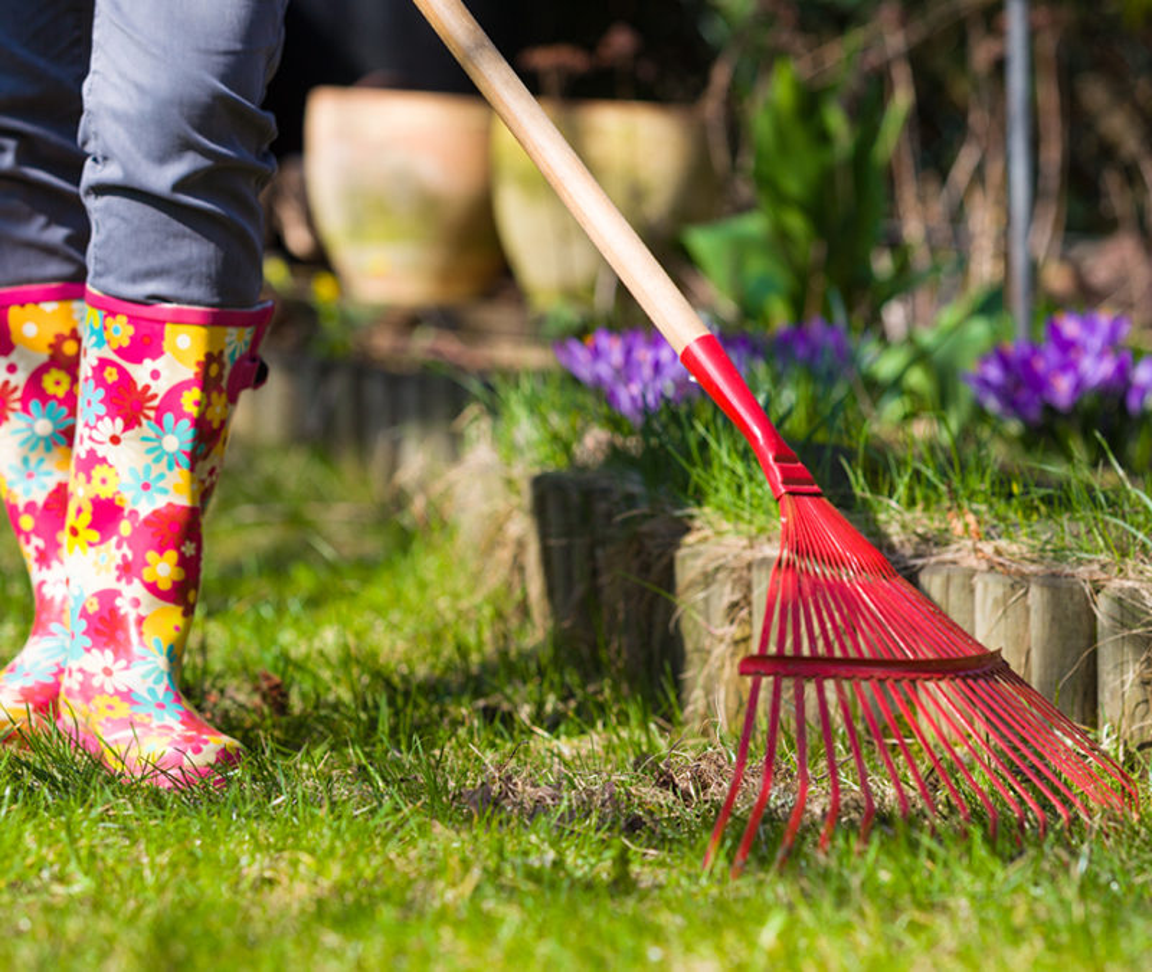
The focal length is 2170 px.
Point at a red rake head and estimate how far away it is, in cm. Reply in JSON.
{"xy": [884, 673], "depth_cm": 153.1}
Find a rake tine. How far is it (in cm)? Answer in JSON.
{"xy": [748, 717], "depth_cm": 148.2}
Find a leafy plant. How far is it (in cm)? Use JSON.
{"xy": [811, 206], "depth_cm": 276.8}
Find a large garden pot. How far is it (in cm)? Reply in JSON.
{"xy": [625, 172], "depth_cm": 324.6}
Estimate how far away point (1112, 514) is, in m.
1.809
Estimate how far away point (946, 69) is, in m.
4.332
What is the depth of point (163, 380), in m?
1.683
